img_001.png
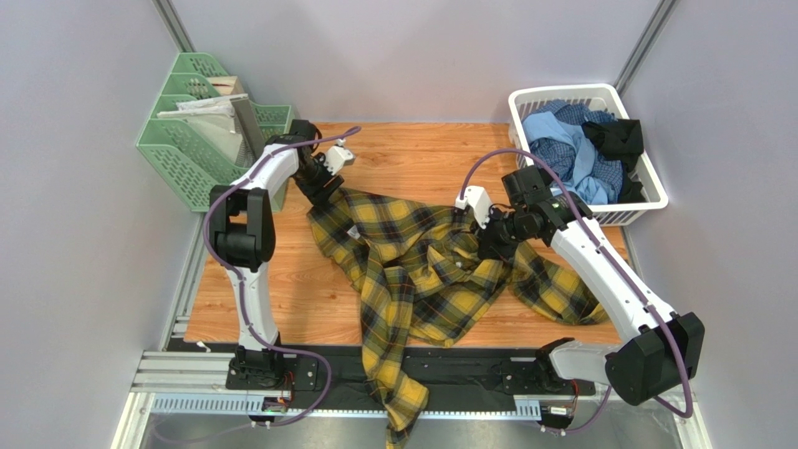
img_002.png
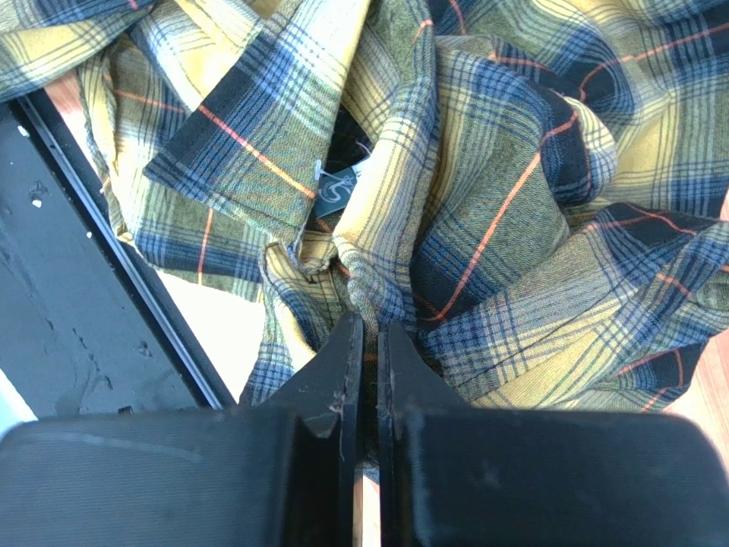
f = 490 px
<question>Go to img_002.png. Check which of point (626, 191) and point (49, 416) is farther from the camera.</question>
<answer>Point (49, 416)</answer>
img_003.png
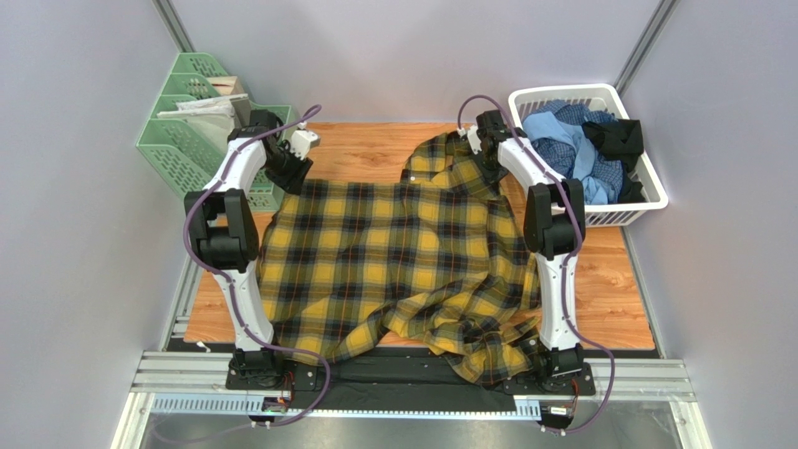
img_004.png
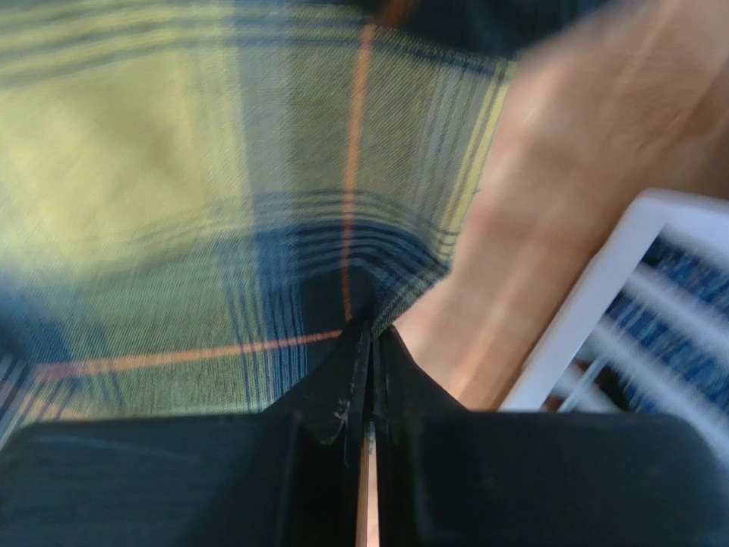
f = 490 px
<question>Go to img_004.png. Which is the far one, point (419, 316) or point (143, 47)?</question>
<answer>Point (419, 316)</answer>
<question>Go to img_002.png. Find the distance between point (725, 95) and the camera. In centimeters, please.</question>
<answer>About 24.1 cm</answer>
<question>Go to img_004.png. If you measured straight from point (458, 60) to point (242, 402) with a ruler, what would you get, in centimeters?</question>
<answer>About 13.1 cm</answer>
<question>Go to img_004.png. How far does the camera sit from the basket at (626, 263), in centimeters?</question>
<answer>About 15.5 cm</answer>
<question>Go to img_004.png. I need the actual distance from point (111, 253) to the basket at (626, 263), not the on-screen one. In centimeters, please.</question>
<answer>About 15.7 cm</answer>
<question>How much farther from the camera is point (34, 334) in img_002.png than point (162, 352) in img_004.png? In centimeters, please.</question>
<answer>18.2 cm</answer>
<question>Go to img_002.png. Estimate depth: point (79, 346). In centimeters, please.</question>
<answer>About 33.9 cm</answer>
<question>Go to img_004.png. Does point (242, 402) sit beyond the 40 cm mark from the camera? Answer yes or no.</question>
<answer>No</answer>
